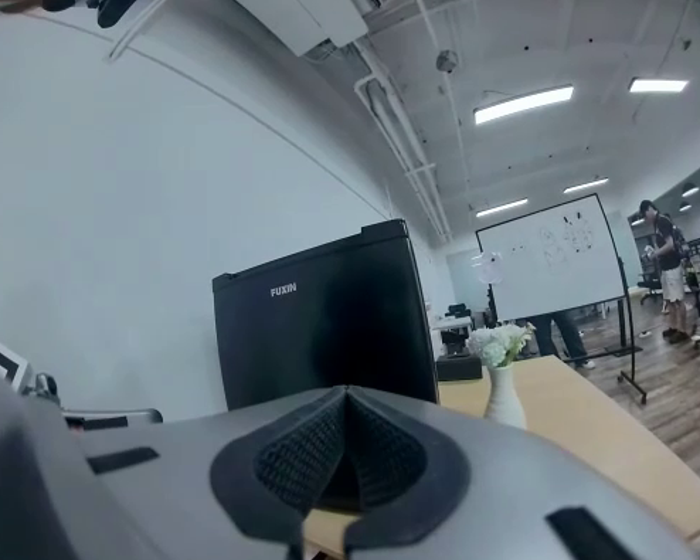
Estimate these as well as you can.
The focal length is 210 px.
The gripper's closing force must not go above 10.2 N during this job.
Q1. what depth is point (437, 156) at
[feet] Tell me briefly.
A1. That's 11.9 ft.

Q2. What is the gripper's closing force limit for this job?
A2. 10.2 N

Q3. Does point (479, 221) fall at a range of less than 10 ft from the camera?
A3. no

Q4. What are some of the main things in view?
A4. Black fridge, flower vase, whiteboard, table, people

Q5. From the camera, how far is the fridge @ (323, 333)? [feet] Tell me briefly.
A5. 1.0 ft, roughly.

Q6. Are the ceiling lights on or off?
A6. The ceiling lights are on.

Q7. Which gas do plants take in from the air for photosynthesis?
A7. Carbon dioxide

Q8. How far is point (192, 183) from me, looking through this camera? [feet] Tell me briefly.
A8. The depth is 1.9 ft.

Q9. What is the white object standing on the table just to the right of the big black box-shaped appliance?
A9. A vase of flowers

